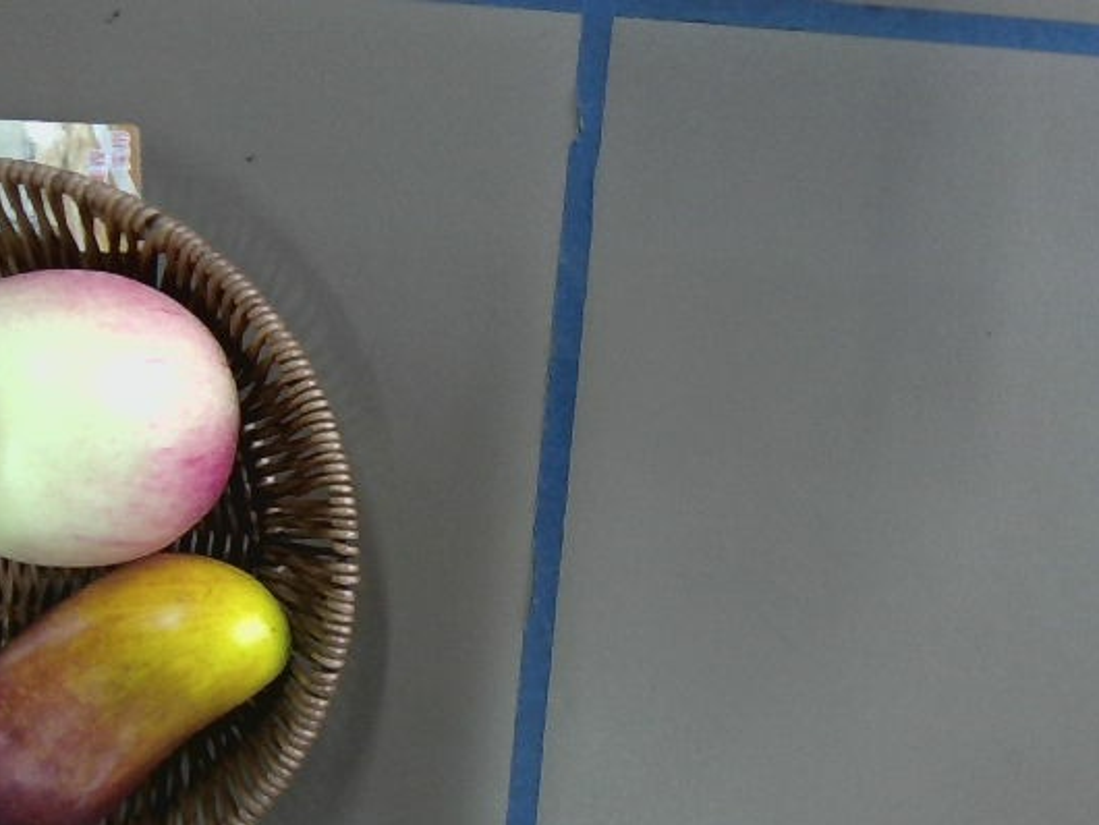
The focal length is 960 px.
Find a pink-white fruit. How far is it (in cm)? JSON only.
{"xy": [92, 392], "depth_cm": 24.0}
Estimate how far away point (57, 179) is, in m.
0.274
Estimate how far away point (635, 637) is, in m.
0.319
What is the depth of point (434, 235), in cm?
31.5
